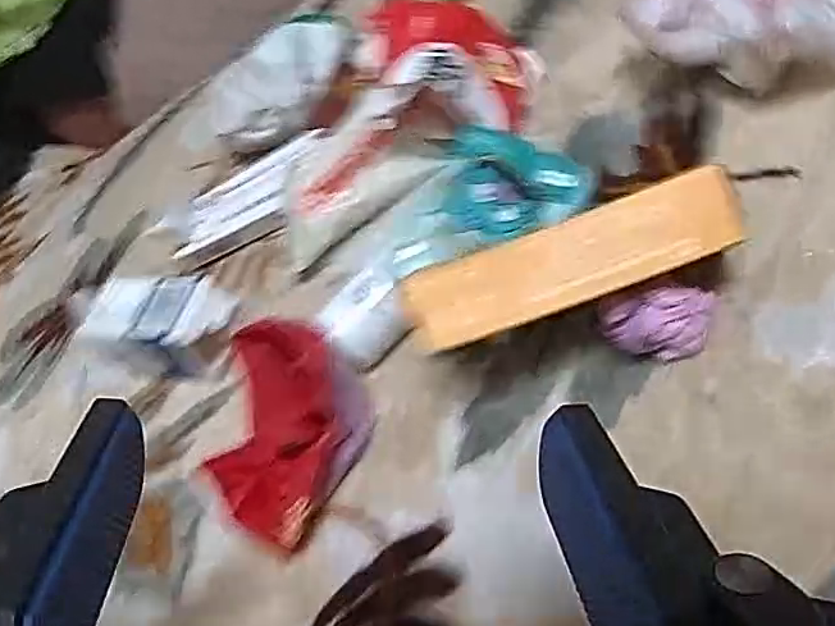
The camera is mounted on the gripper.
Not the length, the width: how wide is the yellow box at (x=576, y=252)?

About 2 centimeters.

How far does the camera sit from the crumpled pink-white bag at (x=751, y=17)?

About 24 centimeters.

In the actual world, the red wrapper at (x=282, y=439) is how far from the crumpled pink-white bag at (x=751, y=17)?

About 22 centimeters.

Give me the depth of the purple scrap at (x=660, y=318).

About 22 centimeters.

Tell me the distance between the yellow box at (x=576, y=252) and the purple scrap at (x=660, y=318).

About 3 centimeters.

